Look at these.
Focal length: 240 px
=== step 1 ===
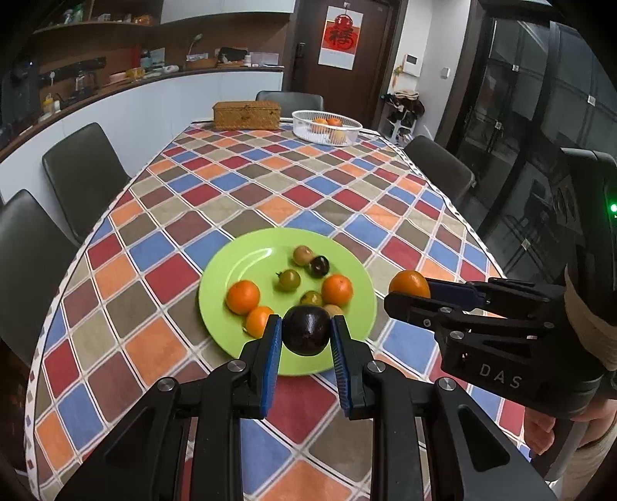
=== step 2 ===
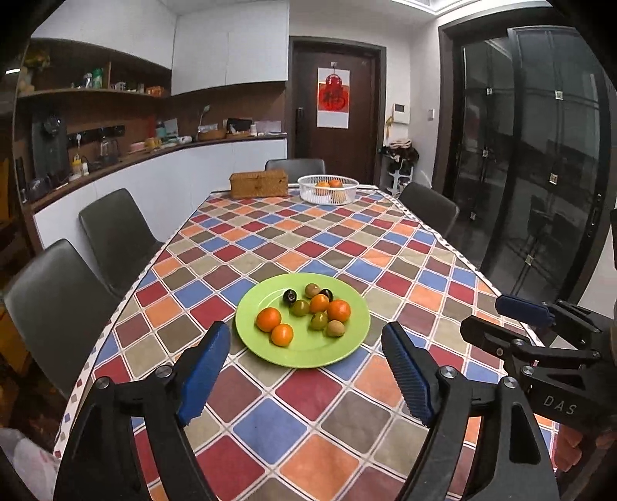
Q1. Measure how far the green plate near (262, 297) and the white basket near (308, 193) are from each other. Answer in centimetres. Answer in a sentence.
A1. A straight line from the green plate near (262, 297) to the white basket near (308, 193) would be 61 cm long.

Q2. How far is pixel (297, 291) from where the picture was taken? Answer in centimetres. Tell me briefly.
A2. The distance from the camera to pixel (297, 291) is 45 cm.

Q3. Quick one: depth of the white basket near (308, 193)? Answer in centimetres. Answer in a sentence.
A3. Relative to the camera, the white basket near (308, 193) sits at a depth of 92 cm.

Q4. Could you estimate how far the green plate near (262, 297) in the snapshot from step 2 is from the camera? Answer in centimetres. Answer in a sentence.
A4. From the look of it, the green plate near (262, 297) in the snapshot from step 2 is 42 cm from the camera.

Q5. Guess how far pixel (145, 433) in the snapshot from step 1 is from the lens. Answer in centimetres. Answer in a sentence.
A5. Pixel (145, 433) in the snapshot from step 1 is at a depth of 5 cm.

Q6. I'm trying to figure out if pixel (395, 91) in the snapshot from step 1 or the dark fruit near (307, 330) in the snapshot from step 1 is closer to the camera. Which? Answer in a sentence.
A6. Between pixel (395, 91) in the snapshot from step 1 and the dark fruit near (307, 330) in the snapshot from step 1, the lens is nearest to the dark fruit near (307, 330) in the snapshot from step 1.

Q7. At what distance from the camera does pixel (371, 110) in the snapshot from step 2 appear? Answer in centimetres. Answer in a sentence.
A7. The camera sees pixel (371, 110) in the snapshot from step 2 at a depth of 209 cm.

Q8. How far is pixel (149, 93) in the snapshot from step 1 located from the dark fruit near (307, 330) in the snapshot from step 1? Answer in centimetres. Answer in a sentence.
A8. Pixel (149, 93) in the snapshot from step 1 and the dark fruit near (307, 330) in the snapshot from step 1 are 175 cm apart.

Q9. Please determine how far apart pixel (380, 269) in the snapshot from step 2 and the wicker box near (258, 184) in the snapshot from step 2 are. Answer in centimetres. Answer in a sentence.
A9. The distance of pixel (380, 269) in the snapshot from step 2 from the wicker box near (258, 184) in the snapshot from step 2 is about 68 cm.

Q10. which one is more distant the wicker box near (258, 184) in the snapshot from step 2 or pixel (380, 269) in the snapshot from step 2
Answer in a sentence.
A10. Between pixel (380, 269) in the snapshot from step 2 and the wicker box near (258, 184) in the snapshot from step 2, the one that lies farther from the camera is the wicker box near (258, 184) in the snapshot from step 2.

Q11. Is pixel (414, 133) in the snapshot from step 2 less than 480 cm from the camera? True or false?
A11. True.

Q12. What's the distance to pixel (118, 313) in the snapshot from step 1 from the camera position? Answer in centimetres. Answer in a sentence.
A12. The z-distance from the camera to pixel (118, 313) in the snapshot from step 1 is 24 cm.

